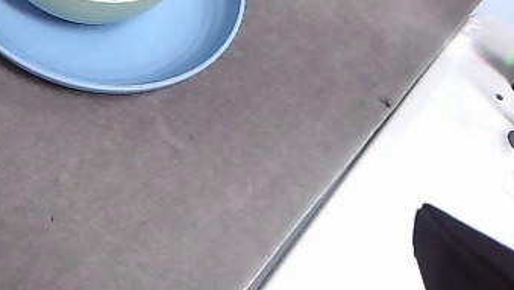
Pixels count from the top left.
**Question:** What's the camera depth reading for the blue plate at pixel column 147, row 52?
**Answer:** 44.7cm

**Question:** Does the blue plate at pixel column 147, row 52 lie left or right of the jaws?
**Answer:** left

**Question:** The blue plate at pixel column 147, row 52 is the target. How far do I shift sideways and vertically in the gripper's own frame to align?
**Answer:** left by 1.0cm, then down by 8.0cm

